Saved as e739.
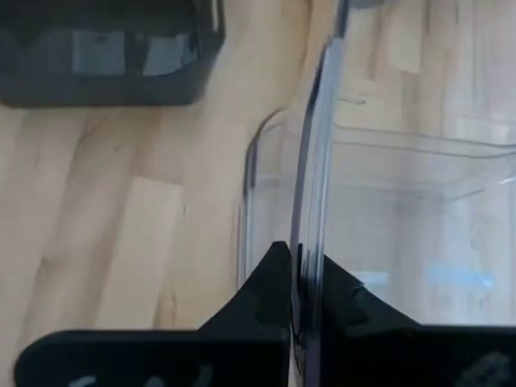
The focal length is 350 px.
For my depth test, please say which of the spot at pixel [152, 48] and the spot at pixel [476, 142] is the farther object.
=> the spot at pixel [476, 142]
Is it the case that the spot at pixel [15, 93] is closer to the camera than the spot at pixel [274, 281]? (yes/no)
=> no
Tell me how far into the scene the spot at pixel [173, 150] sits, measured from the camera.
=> about 320 mm
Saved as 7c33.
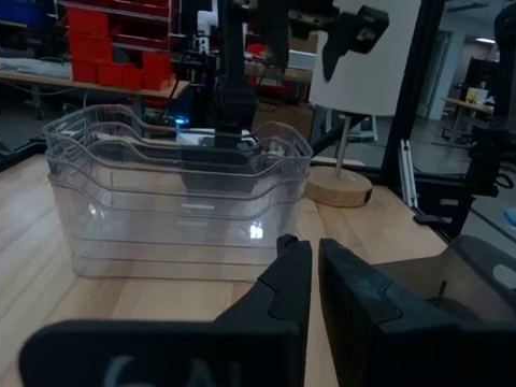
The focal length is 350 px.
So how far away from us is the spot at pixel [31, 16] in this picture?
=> about 3524 mm
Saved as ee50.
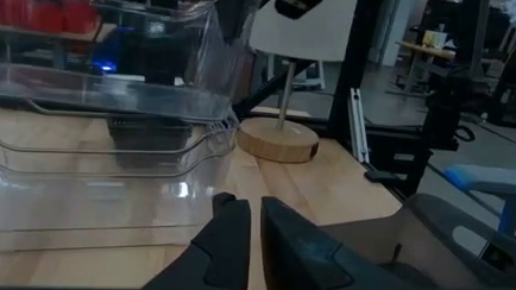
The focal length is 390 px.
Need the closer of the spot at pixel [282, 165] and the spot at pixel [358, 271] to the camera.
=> the spot at pixel [358, 271]
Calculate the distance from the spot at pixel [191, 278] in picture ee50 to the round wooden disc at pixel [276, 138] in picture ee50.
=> about 602 mm
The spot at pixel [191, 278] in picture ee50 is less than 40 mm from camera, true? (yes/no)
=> no
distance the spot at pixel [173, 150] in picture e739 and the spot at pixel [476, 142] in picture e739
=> about 340 mm
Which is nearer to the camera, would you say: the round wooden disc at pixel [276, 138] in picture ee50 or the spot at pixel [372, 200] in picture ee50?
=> the spot at pixel [372, 200] in picture ee50
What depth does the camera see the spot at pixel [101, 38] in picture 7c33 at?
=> about 2163 mm
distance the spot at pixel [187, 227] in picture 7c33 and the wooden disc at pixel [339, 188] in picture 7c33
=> about 352 mm
